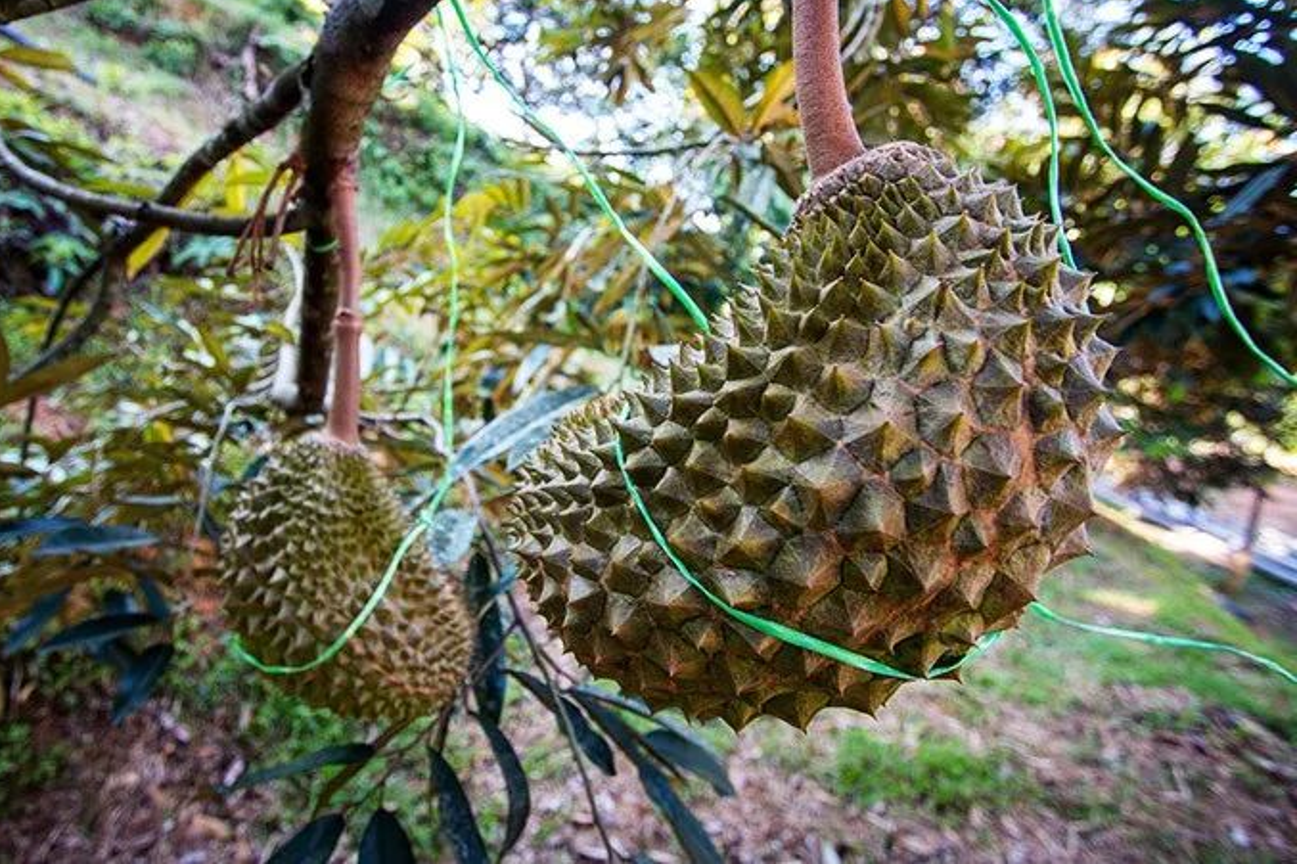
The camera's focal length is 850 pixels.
Could you estimate how far the durian husk at (836,454) is from the camera?

32.6 centimeters

What is the maximum extent of the brown durian stem at (345,305)?

19.2 centimeters

The brown durian stem at (345,305) is how far from the camera?

56.7 centimeters

